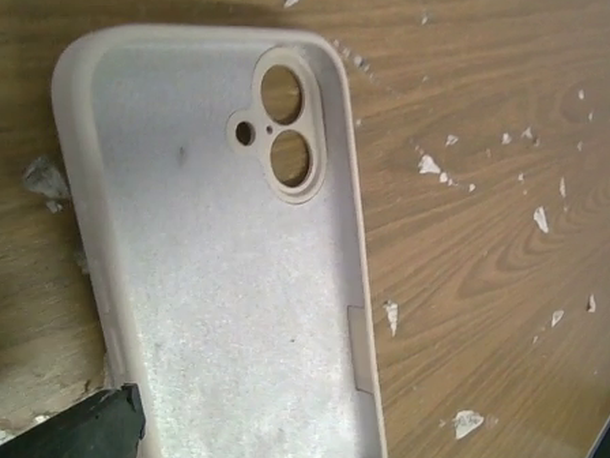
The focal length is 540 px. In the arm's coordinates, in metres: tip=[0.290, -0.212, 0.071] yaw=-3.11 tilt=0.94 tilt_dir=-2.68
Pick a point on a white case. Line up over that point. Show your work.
White case: pixel (230, 277)
Going straight down, the gripper lands at: (197, 351)
Error right in the picture ~ 0.011 m
Error up in the picture ~ 0.017 m
Picture right, in the arm's axes = (cos(yaw), sin(yaw)) = (cos(-3.11), sin(-3.11)) = (-1.000, -0.032)
Picture up, in the arm's axes = (-sin(yaw), cos(yaw)) = (0.032, -1.000)
Move = error right * picture right + error up * picture up = 0.011 * (-1.000, -0.032) + 0.017 * (0.032, -1.000) = (-0.010, -0.017) m
Target = tip + move = (0.290, -0.212) + (-0.010, -0.017) = (0.280, -0.229) m
Length of the move = sqrt((-0.010)**2 + (-0.017)**2) = 0.01972 m
Lined up already (within 0.02 m)? 0.01972 < 0.02, so yes
